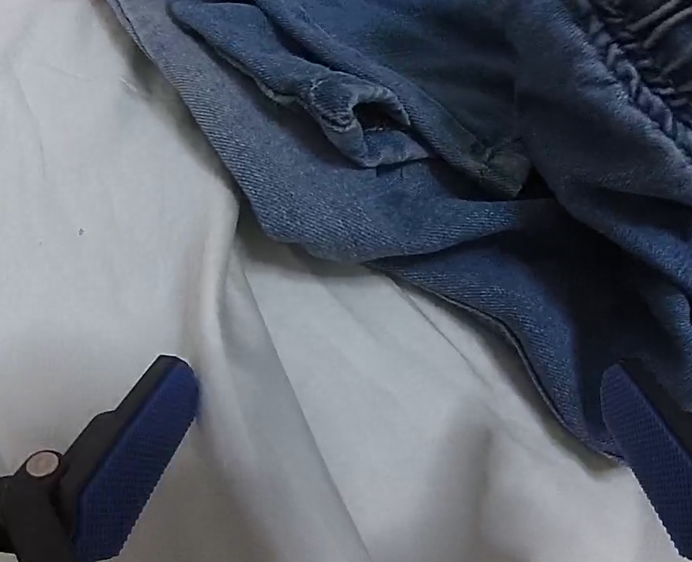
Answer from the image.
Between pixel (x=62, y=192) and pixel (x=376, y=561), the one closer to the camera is pixel (x=376, y=561).
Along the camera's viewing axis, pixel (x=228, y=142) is 16 cm out.
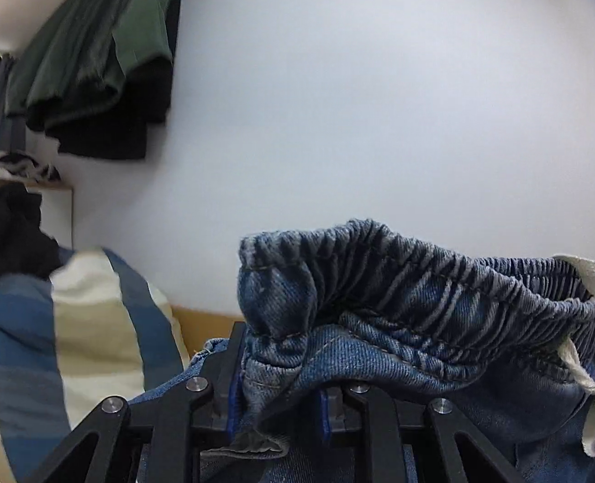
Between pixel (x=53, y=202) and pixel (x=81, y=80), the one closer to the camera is pixel (x=81, y=80).
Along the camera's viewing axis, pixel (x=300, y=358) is 8 cm out.
